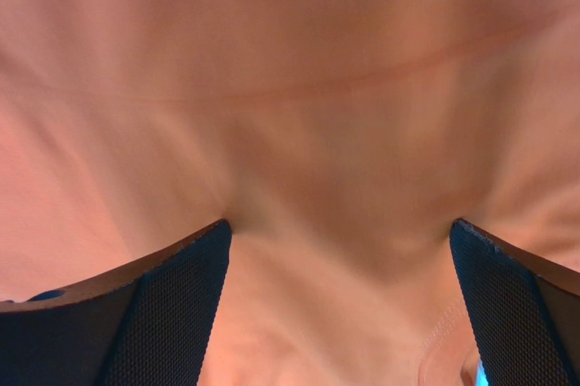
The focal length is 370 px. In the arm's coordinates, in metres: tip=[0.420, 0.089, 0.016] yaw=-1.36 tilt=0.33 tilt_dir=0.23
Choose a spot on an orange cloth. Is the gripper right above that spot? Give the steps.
Orange cloth: at (334, 110)
Going straight down, the gripper lands at: (342, 220)
Offset right in the picture ≈ -0.002 m
Offset up in the picture ≈ 0.047 m
Picture right, in the arm's axes = (cos(yaw), sin(yaw)) = (cos(-1.36), sin(-1.36)) = (0.209, -0.978)
Picture up, in the arm's axes = (-sin(yaw), cos(yaw)) = (0.978, 0.209)
Move = offset right * picture right + offset up * picture up = -0.002 * (0.209, -0.978) + 0.047 * (0.978, 0.209) = (0.046, 0.012) m
Goal = tip + move = (0.420, 0.089) + (0.046, 0.012) = (0.466, 0.101) m
Distance to move = sqrt(0.046^2 + 0.012^2) = 0.048 m
Lined up (within 0.02 m)? 0.048 >= 0.02, so no
